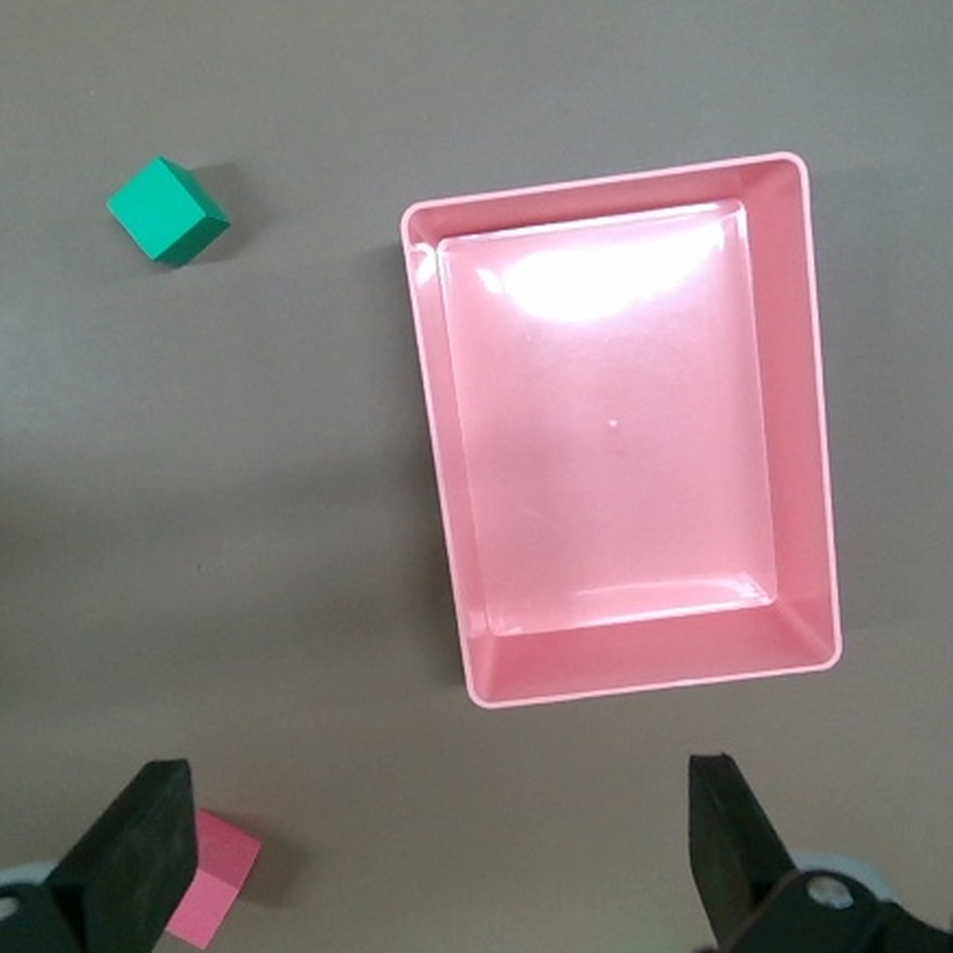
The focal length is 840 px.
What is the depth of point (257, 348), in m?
0.611
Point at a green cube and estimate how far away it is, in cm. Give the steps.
Location: (168, 211)
Opposite edges: (135, 241), (201, 185)
Size in the image = √((201 - 135)² + (241 - 185)²) = 87 px
Real size ≈ 5.9 cm
Distance = focal length × real size / size in the image = 840 × 5.9 / 87 = 57.0 cm
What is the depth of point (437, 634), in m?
0.643
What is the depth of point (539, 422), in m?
0.614
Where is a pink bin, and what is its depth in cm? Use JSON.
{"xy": [615, 328], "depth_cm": 60.1}
